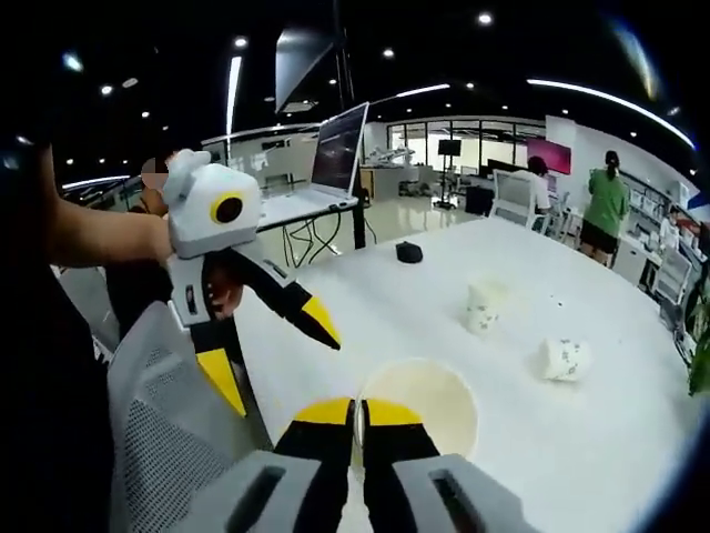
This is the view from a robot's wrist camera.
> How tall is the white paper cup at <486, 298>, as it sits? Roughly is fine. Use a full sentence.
The white paper cup at <486, 298> stands 82 mm high.
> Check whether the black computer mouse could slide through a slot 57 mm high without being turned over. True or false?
True
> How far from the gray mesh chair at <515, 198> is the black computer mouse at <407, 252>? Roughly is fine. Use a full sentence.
The black computer mouse at <407, 252> and the gray mesh chair at <515, 198> sit about 1785 mm from each other.
